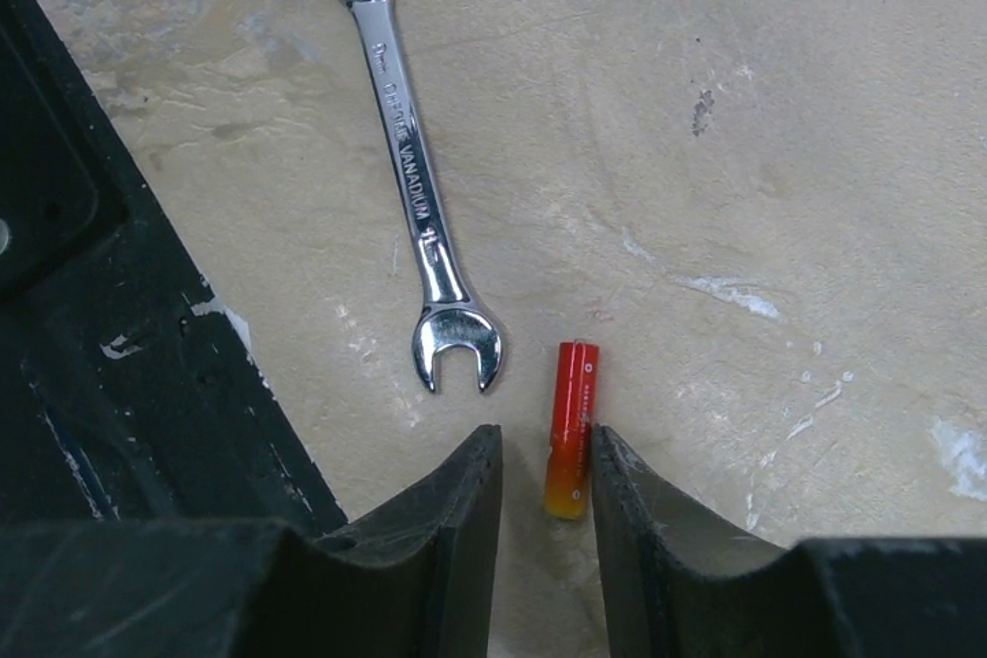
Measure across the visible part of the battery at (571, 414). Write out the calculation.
Actual span ≈ 4.4 cm
Edge pixels: (563, 517), (578, 340)
Span in the image = √((578 - 563)² + (517 - 340)²) = 178 px
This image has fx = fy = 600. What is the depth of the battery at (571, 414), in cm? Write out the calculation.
Distance from the camera = focal length × actual span / span in the image = 600 × 4.4 / 178 = 14.8 cm
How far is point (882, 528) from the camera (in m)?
0.145
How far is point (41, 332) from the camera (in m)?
0.176
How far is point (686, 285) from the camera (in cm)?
15.5
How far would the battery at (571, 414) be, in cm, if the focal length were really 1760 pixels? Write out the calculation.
Distance from the camera = focal length × actual span / span in the image = 1760 × 4.4 / 178 = 43.5 cm
